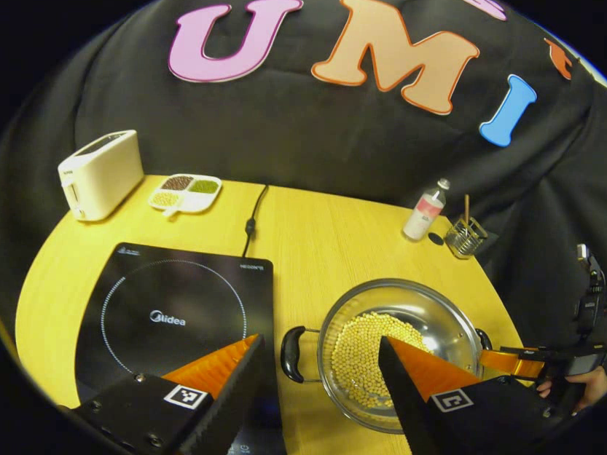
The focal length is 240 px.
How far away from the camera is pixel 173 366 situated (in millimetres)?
173

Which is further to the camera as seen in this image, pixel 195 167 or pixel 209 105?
pixel 195 167

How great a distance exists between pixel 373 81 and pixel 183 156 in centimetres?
49.2

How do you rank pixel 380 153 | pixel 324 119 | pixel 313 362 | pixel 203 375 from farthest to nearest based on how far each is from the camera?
1. pixel 380 153
2. pixel 324 119
3. pixel 313 362
4. pixel 203 375

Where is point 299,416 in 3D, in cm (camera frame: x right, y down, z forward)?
(-1.3, 25.4, 19.1)

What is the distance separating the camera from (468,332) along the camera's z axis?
0.260 meters

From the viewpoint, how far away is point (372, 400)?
0.661 feet

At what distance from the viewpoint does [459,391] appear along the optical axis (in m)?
0.052

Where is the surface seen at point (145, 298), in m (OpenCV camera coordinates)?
(-0.200, 0.094, 0.228)

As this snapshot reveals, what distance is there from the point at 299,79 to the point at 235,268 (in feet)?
1.432

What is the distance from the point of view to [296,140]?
1.674 feet

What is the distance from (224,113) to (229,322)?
1.577 feet

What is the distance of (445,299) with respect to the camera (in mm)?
301

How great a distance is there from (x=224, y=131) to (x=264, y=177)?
0.171m

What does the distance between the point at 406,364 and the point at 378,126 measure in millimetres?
535

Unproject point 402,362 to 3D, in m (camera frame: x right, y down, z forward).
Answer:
(0.052, 0.082, 0.096)

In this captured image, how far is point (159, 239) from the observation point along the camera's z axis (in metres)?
0.378

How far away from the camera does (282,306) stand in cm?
34.0

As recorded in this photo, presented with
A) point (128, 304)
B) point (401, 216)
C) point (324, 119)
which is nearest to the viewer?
point (128, 304)

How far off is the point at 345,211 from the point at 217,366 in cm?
52.7

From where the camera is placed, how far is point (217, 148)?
1.689 feet

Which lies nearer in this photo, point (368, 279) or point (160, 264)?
point (160, 264)

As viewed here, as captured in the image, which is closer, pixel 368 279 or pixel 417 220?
pixel 368 279
